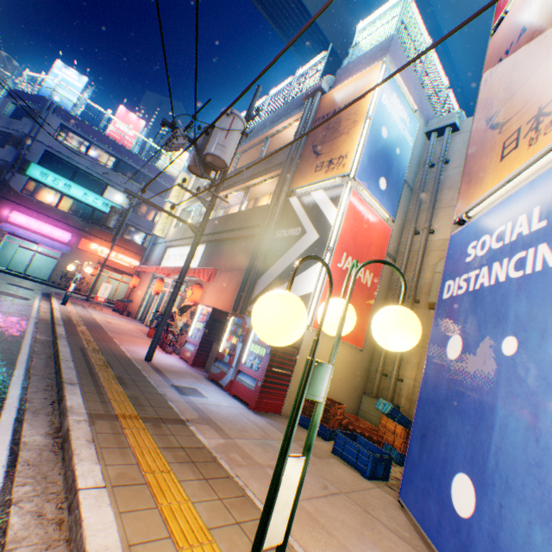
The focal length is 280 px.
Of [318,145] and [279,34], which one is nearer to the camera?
[318,145]

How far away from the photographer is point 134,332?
493 inches

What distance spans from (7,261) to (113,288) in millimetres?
9372

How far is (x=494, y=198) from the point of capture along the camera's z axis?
398cm

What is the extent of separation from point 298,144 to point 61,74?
31389 millimetres

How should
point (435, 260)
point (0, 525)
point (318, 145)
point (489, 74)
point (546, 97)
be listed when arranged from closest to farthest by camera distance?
point (0, 525)
point (546, 97)
point (489, 74)
point (435, 260)
point (318, 145)

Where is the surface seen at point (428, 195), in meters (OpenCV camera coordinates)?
(5.64, -2.99, 10.23)

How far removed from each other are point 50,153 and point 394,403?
34.4 metres

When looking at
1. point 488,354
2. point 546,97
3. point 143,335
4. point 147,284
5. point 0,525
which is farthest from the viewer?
point 147,284

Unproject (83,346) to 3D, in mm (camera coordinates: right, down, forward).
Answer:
(-4968, 1812, 7113)

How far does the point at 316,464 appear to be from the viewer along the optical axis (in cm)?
456

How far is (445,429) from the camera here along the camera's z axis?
3.47m

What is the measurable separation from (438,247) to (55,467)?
10.4 meters

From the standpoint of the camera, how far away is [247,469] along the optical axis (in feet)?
12.0

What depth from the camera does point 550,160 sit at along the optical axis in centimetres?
319

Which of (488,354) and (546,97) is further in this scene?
(546,97)

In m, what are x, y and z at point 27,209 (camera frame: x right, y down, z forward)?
(-22.43, -6.02, 24.88)

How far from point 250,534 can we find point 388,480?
11.5 feet

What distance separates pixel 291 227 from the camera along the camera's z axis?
9156mm

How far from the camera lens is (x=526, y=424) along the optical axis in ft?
7.91

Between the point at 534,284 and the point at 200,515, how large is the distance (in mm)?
3932

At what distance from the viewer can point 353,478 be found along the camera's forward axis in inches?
177

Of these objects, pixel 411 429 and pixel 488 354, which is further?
pixel 411 429
